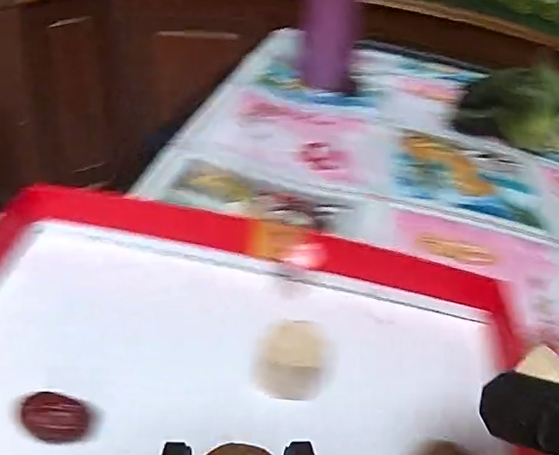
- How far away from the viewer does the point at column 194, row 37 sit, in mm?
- 1343 mm.
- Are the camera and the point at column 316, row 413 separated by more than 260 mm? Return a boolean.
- False
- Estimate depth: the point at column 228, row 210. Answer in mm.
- 326 mm.
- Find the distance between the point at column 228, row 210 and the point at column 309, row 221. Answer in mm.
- 51 mm.
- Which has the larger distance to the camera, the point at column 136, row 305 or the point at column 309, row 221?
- The point at column 309, row 221.
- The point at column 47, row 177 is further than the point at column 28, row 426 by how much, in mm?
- 1320 mm.
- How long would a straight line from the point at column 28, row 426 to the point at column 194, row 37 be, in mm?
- 1323 mm.
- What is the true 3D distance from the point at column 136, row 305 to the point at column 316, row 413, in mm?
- 99 mm.
